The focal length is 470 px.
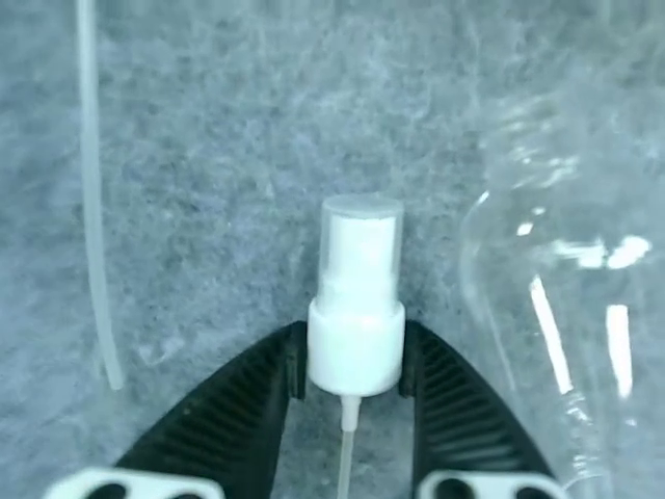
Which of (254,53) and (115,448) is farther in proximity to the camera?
(115,448)

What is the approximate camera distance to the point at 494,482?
75 millimetres

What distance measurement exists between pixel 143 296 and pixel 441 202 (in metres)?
0.08

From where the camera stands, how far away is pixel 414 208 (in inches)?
4.27

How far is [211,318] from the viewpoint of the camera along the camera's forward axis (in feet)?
0.40

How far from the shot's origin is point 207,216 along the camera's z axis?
11.2cm

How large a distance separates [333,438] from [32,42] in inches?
4.76

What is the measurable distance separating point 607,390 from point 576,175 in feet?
0.19

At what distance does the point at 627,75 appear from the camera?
0.10 metres

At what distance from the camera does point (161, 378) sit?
127mm

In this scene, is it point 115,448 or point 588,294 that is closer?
point 588,294

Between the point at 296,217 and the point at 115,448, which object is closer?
the point at 296,217

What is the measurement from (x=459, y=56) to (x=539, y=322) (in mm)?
66

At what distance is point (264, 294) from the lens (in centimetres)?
11.8

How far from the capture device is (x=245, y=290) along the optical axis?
118 mm

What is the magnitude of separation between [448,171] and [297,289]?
4.6 centimetres

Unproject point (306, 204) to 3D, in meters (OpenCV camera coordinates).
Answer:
(-0.009, -0.011, 0.110)

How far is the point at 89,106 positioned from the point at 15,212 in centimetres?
3.4

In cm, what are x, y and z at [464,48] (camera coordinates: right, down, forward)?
(2.5, -4.2, 9.7)

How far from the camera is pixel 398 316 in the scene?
0.341ft

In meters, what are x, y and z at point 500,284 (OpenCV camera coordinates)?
(0.038, 0.008, 0.113)
